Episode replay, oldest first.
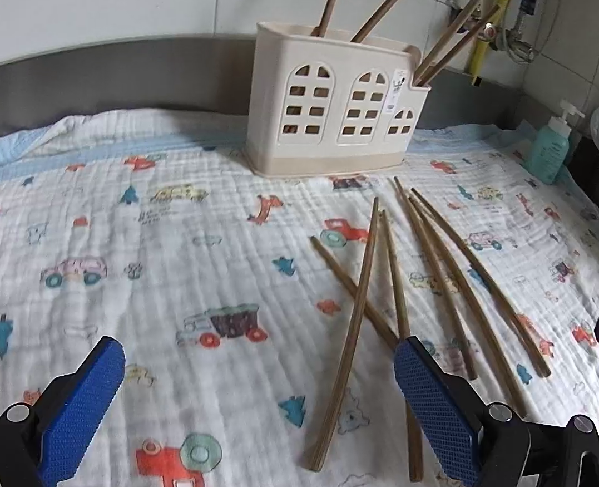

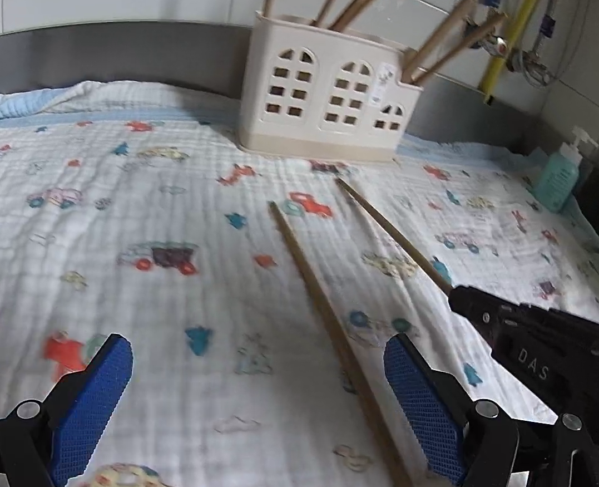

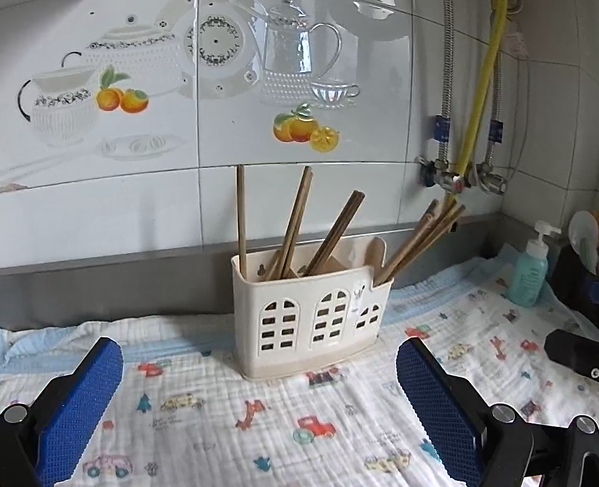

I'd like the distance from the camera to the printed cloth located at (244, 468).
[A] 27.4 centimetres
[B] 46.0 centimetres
[A] 27.4 centimetres
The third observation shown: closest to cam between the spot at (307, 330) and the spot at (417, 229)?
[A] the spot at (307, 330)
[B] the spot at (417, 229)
[B] the spot at (417, 229)
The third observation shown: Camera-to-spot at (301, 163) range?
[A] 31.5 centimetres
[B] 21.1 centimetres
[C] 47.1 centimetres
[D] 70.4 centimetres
[C] 47.1 centimetres
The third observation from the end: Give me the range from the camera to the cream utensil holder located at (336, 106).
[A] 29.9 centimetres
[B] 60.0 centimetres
[A] 29.9 centimetres
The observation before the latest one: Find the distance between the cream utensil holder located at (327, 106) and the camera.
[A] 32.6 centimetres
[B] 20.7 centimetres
[A] 32.6 centimetres
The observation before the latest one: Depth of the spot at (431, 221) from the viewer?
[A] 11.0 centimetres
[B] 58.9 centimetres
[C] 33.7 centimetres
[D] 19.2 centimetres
[C] 33.7 centimetres
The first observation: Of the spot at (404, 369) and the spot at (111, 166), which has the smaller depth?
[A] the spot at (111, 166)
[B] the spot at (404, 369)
[B] the spot at (404, 369)
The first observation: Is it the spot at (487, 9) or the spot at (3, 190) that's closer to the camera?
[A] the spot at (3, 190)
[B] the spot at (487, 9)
[A] the spot at (3, 190)
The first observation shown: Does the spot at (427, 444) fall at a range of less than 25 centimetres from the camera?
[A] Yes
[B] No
[A] Yes
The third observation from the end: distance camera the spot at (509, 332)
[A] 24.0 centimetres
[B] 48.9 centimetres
[A] 24.0 centimetres
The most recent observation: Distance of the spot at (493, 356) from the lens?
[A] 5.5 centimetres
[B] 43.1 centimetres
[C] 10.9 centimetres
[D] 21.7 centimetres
[B] 43.1 centimetres
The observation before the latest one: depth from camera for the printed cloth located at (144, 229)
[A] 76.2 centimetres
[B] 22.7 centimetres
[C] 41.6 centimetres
[B] 22.7 centimetres
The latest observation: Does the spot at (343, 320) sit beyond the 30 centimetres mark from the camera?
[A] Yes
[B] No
[A] Yes
